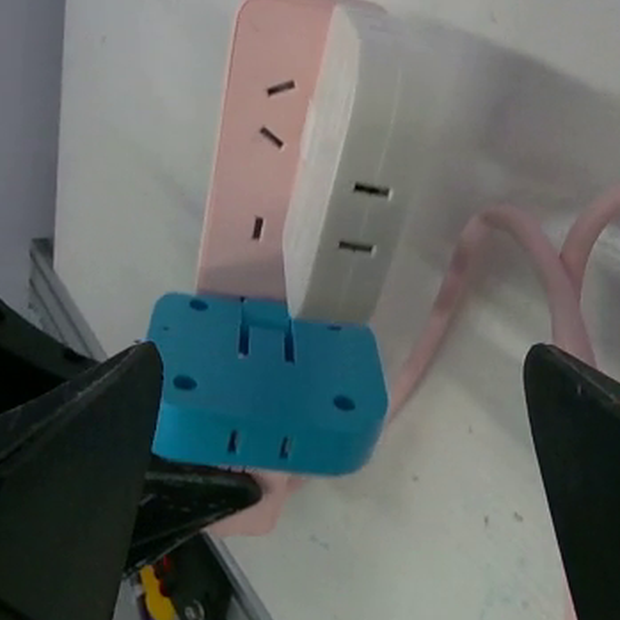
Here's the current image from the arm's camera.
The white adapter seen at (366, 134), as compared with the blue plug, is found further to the right in the image.
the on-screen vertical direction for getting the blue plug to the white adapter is up
